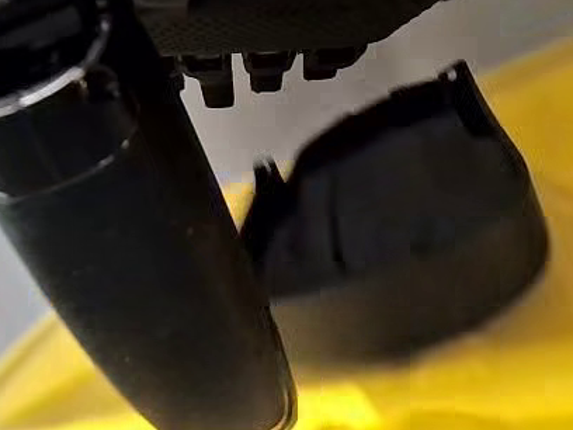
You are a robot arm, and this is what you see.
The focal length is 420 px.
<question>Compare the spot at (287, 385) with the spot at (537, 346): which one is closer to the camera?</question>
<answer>spot at (287, 385)</answer>
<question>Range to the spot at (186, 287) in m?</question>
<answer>0.065</answer>
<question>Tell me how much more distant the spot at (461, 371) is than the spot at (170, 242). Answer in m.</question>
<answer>0.095</answer>
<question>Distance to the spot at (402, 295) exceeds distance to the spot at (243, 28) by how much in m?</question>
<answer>0.098</answer>
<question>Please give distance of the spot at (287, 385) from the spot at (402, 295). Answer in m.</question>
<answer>0.086</answer>
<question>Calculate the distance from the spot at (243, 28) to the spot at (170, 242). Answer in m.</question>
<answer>0.036</answer>
